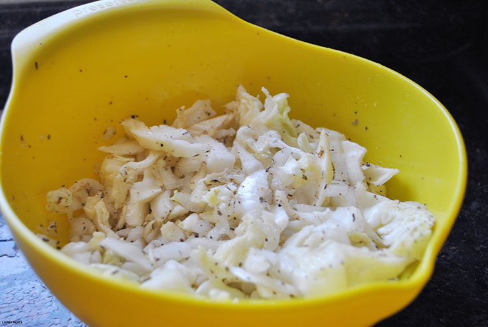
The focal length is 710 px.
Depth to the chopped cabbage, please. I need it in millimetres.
321 millimetres
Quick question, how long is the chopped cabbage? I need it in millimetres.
180 millimetres
